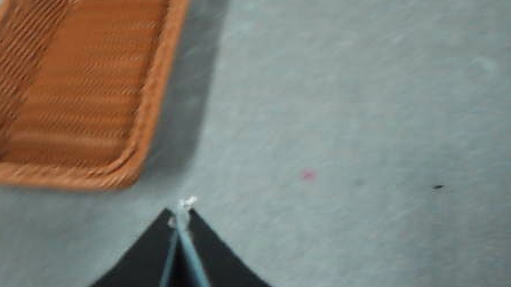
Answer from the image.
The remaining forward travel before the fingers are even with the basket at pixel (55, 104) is 0.347 m.
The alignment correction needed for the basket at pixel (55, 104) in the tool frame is 0.122 m to the left and 0.092 m down.
